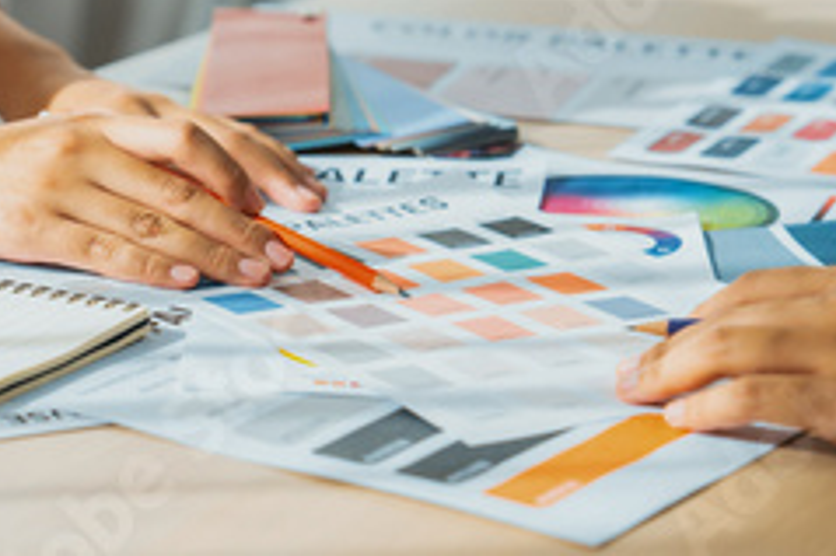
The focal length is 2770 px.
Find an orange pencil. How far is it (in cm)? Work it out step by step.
Position in the image: (334, 260)
Edges: (257, 218), (407, 295)
Size in the image = √((407 - 257)² + (295 - 218)²) = 169 px
Physical size ≈ 6.1 cm
Distance from the camera = focal length × physical size / size in the image = 2770 × 6.1 / 169 = 100.0 cm
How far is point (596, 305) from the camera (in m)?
0.977
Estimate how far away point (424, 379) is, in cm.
90.7
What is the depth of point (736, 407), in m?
0.870
